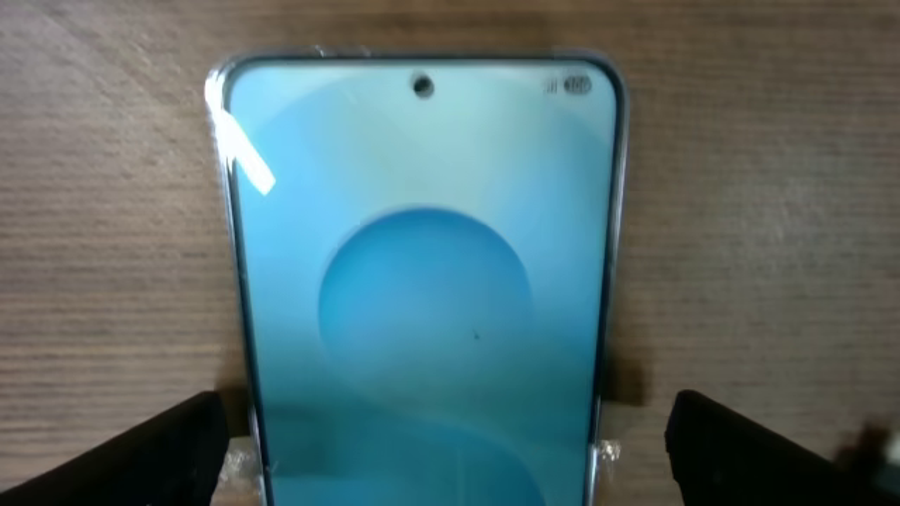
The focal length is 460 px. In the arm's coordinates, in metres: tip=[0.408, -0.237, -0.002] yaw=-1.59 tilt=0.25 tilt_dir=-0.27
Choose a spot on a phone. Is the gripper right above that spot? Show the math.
Phone: at (450, 471)
Where the gripper would land: (446, 414)
Offset right in the image: about 0.001 m
Offset up in the image: about -0.012 m
Image right, in the arm's axes = (cos(yaw), sin(yaw)) = (cos(-1.59), sin(-1.59)) = (-0.019, -1.000)
Image up, in the arm's axes = (-sin(yaw), cos(yaw)) = (1.000, -0.019)
Move = offset right * image right + offset up * image up = 0.001 * (-0.019, -1.000) + (-0.012) * (1.000, -0.019) = (-0.012, -0.001) m
New position = tip + move = (0.408, -0.237) + (-0.012, -0.001) = (0.396, -0.238) m
Length of the move = sqrt((-0.012)^2 + (-0.001)^2) = 0.012 m
Lined up (within 0.02 m)? 0.012 < 0.02, so yes
